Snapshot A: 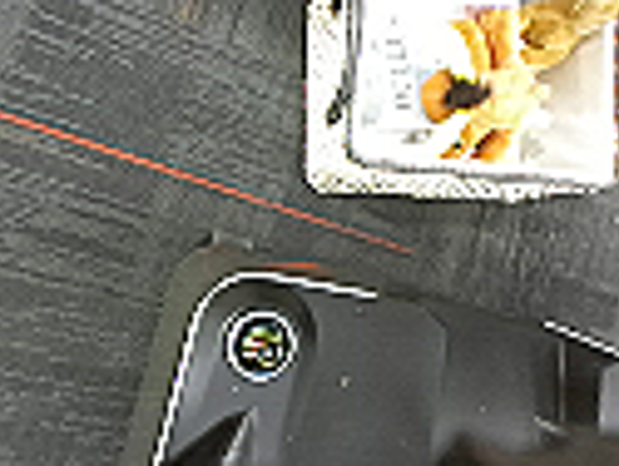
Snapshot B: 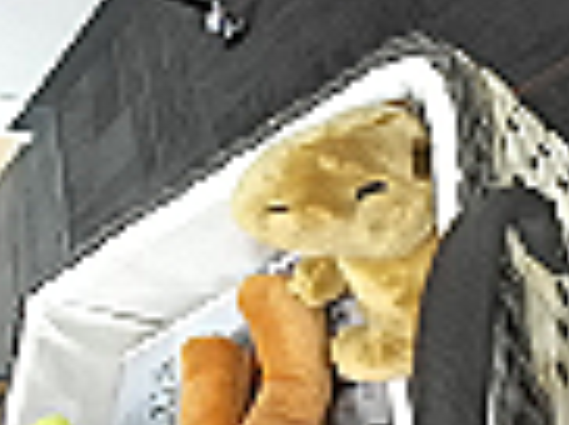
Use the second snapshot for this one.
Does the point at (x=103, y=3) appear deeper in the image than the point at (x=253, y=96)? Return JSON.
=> {"result": true}
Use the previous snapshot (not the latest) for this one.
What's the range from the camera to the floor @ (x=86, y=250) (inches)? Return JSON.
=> {"result_in": 22.1}
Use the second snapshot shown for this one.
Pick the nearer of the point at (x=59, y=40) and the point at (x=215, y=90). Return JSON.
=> {"result": "point at (x=215, y=90)"}
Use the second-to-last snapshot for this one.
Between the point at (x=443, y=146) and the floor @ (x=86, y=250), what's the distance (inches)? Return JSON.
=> {"result_in": 18.1}
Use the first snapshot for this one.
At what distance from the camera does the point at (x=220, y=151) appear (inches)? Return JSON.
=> {"result_in": 24.2}
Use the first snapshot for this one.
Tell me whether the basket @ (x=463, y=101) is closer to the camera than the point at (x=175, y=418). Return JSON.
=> {"result": false}
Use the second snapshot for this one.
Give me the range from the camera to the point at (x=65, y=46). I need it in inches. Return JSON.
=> {"result_in": 77.3}
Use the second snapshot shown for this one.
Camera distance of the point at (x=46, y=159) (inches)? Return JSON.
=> {"result_in": 89.6}
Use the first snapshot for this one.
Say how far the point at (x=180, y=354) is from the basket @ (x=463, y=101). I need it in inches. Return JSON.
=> {"result_in": 15.8}
